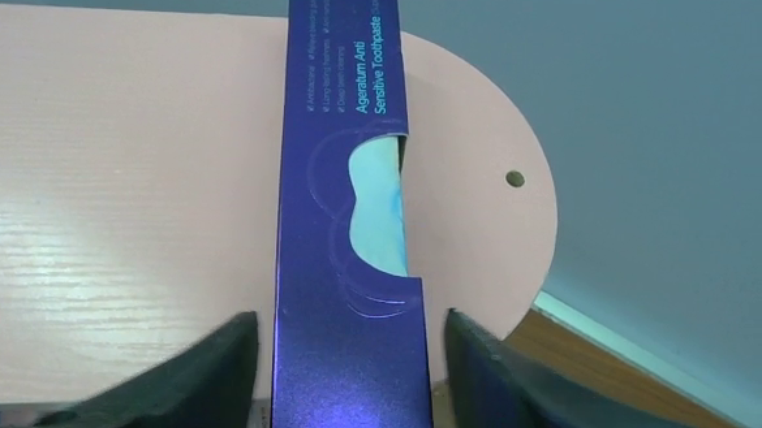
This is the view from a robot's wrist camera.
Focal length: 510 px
How far is the blue-and-silver cardboard toothpaste box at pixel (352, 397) from the end of the gripper fingers?
1) 1.1 inches
2) 4.0 inches
3) 2.6 inches
4) 1.7 inches
Answer:
1
